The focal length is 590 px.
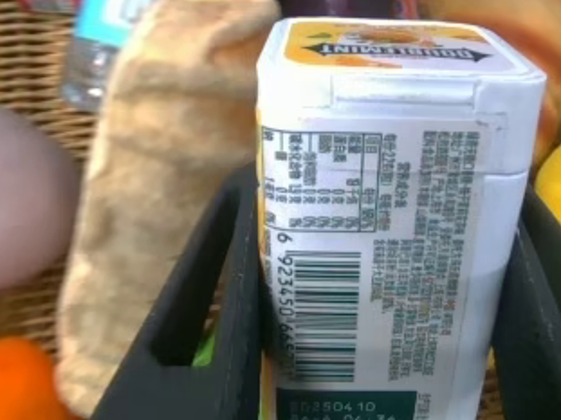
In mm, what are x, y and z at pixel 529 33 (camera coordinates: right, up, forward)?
(107, 75, 242)

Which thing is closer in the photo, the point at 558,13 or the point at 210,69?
the point at 210,69

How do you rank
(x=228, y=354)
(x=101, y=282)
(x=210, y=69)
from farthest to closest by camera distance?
(x=101, y=282), (x=210, y=69), (x=228, y=354)

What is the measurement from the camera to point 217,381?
85 mm

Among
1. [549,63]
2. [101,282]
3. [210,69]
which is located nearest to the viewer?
[210,69]

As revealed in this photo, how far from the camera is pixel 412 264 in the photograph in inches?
4.17

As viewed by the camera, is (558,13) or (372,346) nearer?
(372,346)

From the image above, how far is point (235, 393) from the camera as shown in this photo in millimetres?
85

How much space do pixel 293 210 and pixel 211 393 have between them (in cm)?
3.4

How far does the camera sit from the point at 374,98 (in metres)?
0.09

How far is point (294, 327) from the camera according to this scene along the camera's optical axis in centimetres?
11.4

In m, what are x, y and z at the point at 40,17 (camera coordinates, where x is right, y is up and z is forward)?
(-0.105, 0.085, 0.267)

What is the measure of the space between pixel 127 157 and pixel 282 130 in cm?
6.2

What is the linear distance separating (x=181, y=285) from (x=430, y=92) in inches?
2.09

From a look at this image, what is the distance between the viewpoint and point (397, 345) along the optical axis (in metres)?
0.12

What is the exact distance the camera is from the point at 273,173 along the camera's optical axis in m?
0.10

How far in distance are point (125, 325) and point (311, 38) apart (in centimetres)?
10.8

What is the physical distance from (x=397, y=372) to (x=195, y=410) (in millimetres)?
51

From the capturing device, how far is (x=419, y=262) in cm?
10.6

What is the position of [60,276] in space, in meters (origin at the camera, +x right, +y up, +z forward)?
(-0.088, -0.027, 0.244)

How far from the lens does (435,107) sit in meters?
0.09

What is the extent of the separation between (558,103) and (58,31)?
0.729 feet

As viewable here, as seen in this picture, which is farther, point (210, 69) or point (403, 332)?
point (210, 69)
